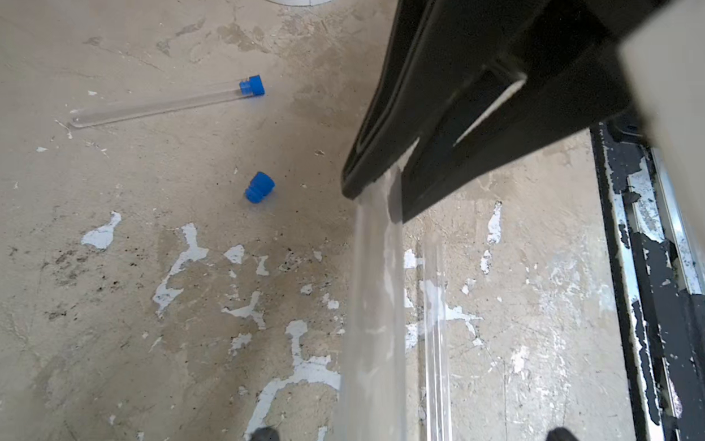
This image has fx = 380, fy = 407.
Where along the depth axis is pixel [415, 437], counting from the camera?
~21.4 cm
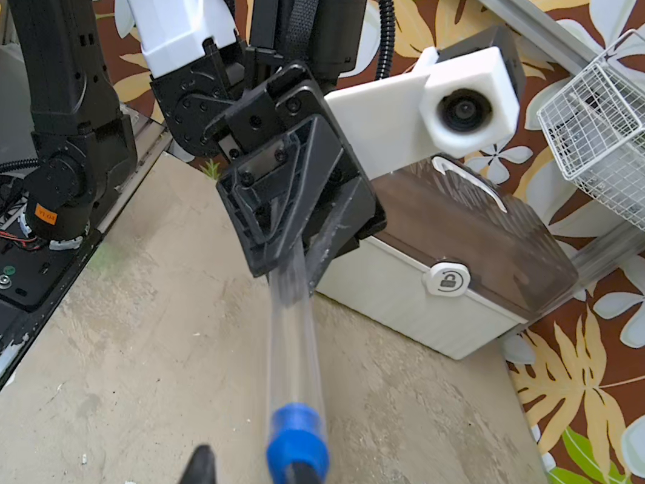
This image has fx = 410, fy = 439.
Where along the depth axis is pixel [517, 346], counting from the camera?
~87.0 cm
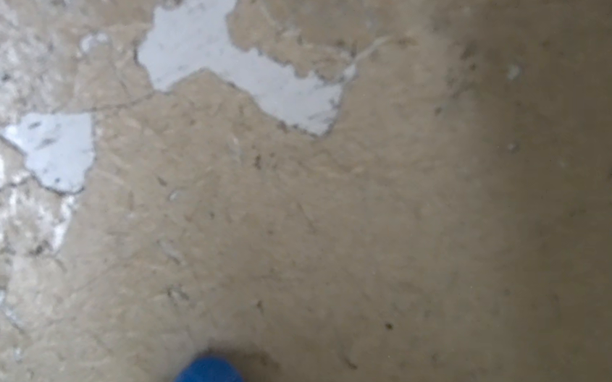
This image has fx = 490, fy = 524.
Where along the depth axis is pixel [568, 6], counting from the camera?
~8.7 cm
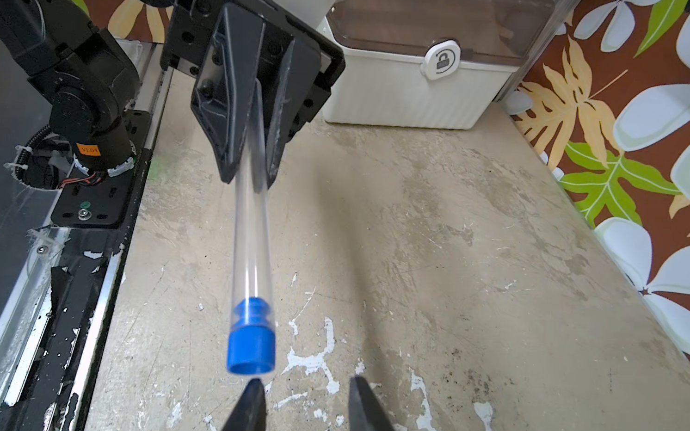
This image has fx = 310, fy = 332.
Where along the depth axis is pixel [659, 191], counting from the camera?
~53.3 cm
